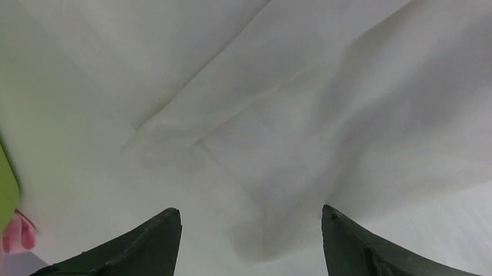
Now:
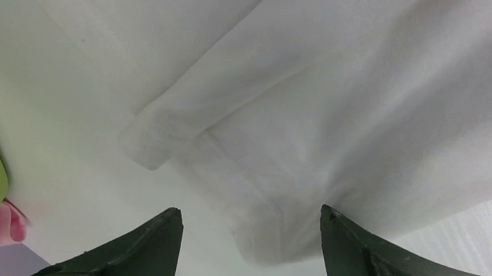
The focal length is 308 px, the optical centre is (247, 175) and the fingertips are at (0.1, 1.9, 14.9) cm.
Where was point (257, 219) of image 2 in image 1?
[248, 218]
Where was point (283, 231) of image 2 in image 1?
[272, 229]
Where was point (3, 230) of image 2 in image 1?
[14, 239]
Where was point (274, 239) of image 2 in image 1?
[264, 236]
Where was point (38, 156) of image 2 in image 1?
[47, 168]
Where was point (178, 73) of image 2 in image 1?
[175, 90]
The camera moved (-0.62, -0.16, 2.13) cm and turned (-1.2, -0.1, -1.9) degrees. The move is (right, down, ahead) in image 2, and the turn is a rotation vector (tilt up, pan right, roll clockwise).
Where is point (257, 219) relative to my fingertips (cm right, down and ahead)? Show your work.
Match in image 1: (248, 218)
Lens distortion: small
With the camera's turn undone = (248, 218) rotated by (1.2, 0.1, 1.9) degrees = (247, 211)
Parallax in x = 247 - 257 = -10 px
Pixels from centre = 247 - 247 = 0 px
Depth = (focal length · move right - pixels from centre · move ahead) / parallax = (308 · (-0.62) - 0 · 2.13) / (-10) = (-190.96 - 0) / (-10) = -190.96 / (-10) = 19.1 cm
Right of the camera = (x - centre x) · depth / focal length = (257 - 247) · 19.1 / 308 = 0.6 cm
Down from the camera = (y - centre y) · depth / focal length = (219 - 175) · 19.1 / 308 = 2.7 cm
Offset = (right, down, depth) - fingertips = (0.6, 2.7, 19.1) - (0.1, 1.9, 14.9) = (0.5, 0.8, 4.2) cm
Between the fingers? no
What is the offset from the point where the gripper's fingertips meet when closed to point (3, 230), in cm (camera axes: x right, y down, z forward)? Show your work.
Match in image 1: (14, 239)
Lens distortion: small
With the camera's turn undone = (14, 239) rotated by (1.2, 0.1, 1.9) degrees = (14, 225)
Parallax in x = 14 - 3 = 11 px
Pixels from centre = 14 - 247 = -233 px
Depth = (focal length · move right - pixels from centre · move ahead) / parallax = (308 · (-0.62) - (-233) · 2.13) / 11 = (-190.96 - (-496.29)) / 11 = 305.33 / 11 = 27.8 cm
Right of the camera ≈ -22.4 cm
Down from the camera ≈ 5.1 cm
Offset = (right, down, depth) - fingertips = (-22.4, 5.1, 27.8) - (0.1, 1.9, 14.9) = (-22.5, 3.2, 12.9) cm
Between the fingers? no
